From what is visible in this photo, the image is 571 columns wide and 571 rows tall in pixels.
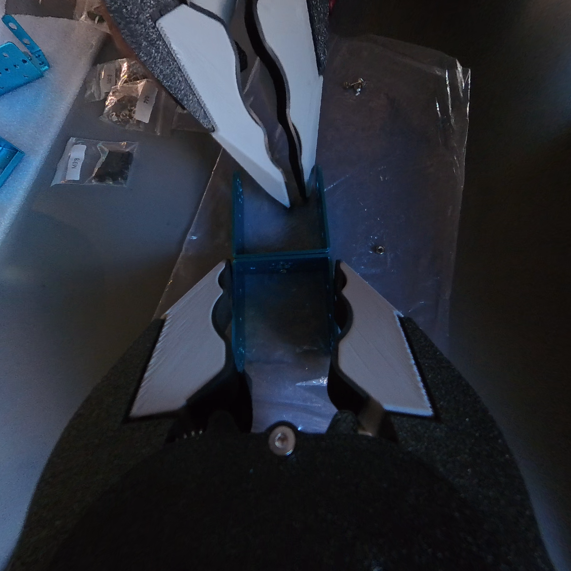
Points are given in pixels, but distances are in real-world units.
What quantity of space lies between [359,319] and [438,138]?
175 mm

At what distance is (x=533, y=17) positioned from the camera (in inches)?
8.08

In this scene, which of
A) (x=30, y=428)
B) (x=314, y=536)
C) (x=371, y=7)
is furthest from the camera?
(x=371, y=7)

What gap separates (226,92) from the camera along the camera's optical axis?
0.375 feet

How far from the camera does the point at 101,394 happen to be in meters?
0.064

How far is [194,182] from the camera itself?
0.584 ft

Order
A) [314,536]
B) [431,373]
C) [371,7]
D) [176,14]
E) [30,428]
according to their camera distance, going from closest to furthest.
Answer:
[314,536] → [431,373] → [176,14] → [30,428] → [371,7]

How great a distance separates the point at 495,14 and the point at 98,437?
384mm

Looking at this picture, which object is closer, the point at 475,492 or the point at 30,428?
the point at 475,492

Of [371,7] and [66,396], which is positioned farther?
[371,7]

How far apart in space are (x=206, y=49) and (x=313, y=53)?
52 millimetres

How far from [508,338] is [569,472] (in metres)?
0.070

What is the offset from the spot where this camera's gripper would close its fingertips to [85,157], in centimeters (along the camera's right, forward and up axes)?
(-15.4, 3.3, 8.4)

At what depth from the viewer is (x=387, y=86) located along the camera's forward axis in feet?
0.633

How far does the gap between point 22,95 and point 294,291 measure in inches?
11.12

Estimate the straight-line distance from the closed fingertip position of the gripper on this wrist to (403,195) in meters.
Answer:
0.098

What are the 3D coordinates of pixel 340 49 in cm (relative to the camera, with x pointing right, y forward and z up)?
(4.7, 20.4, 20.1)

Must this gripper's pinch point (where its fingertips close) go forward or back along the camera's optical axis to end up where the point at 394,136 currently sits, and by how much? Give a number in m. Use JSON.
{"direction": "forward", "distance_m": 0.029}

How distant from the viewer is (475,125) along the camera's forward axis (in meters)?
0.181

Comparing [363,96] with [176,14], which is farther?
[363,96]

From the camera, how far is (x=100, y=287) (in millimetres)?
160

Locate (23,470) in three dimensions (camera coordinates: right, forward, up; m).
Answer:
(-0.148, 0.135, -0.104)

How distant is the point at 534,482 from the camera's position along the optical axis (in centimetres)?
12.5

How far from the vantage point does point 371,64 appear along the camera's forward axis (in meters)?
0.199

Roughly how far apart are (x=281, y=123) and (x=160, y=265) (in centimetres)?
11.8

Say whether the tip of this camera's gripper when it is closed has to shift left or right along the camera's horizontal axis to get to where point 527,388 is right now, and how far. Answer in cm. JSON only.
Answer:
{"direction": "right", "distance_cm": 13.8}

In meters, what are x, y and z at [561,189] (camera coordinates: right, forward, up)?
(0.191, 0.166, 0.066)
